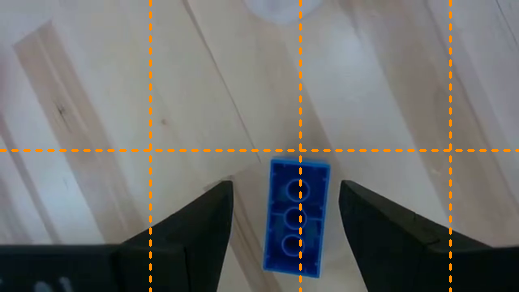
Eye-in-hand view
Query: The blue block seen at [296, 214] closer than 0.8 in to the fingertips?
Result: No.
